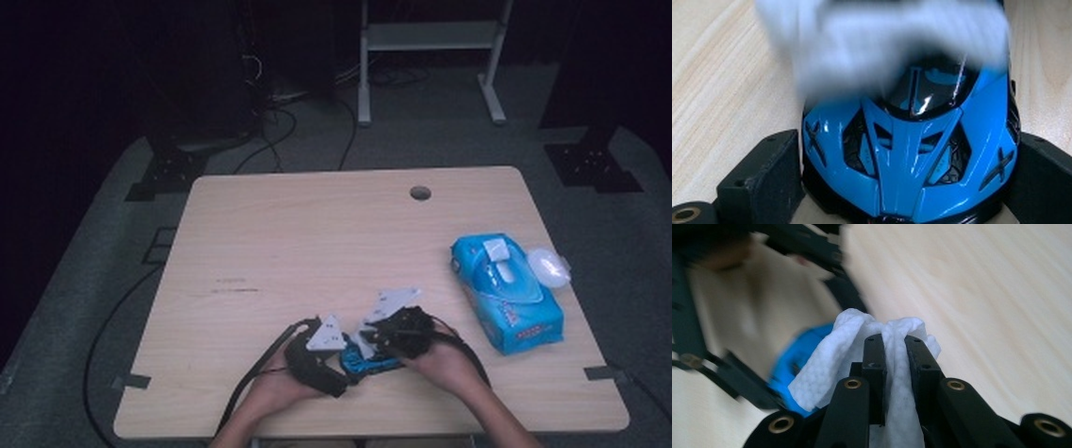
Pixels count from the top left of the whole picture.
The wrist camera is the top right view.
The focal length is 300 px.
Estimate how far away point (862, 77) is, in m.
0.07
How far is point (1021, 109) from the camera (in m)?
0.12
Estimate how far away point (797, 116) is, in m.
0.12
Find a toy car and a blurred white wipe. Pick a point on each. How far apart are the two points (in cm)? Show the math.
Toy car: pixel (906, 164), depth ~ 7.9 cm
Blurred white wipe: pixel (885, 40), depth ~ 6.7 cm
Difference in the image plane ~ 3.0 cm
Depth difference = 7.9 - 6.7 = 1.2 cm
Straight-line distance = sqrt(difference in the image plane**2 + depth difference**2) = sqrt(3.0**2 + 1.2**2) = 3.2 cm
